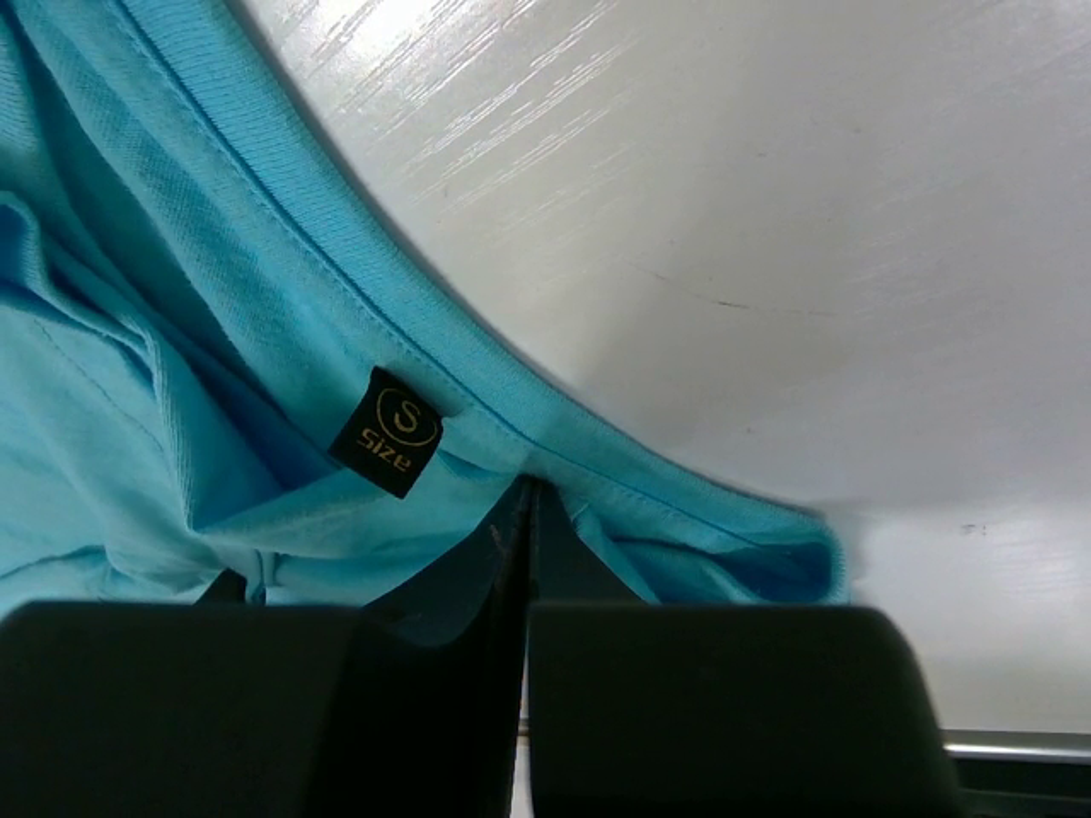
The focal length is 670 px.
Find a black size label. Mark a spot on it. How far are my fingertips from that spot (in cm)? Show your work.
Where the fingertips would meet: at (534, 490), depth: about 14.9 cm
Black size label: at (387, 432), depth: about 12.3 cm
Forward = object depth - fingertip depth = 12.3 - 14.9 = -2.6 cm
Right of the fingertips: about -2.6 cm
Down from the fingertips: about -1.4 cm
Straight-line distance = sqrt(forward^2 + right^2 + down^2) = sqrt((-2.6)^2 + (-2.6)^2 + (-1.4)^2) = 3.9 cm
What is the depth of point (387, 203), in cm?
9.5
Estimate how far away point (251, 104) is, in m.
0.086
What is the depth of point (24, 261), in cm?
11.3
